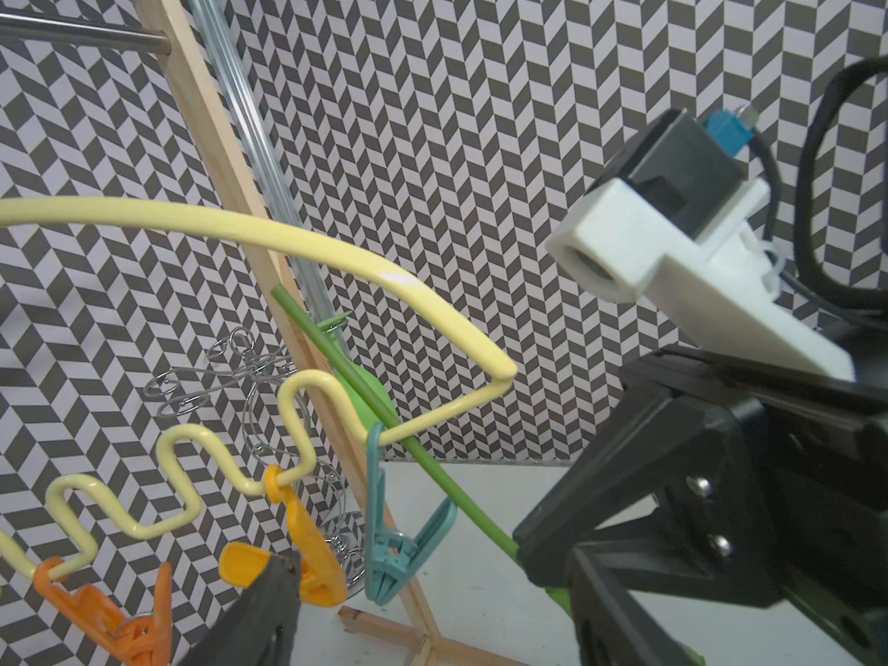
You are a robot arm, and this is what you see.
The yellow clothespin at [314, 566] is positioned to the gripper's left.
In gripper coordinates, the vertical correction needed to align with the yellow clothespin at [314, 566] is 55 millimeters down.
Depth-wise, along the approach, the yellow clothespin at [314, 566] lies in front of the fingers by 37 millimeters.
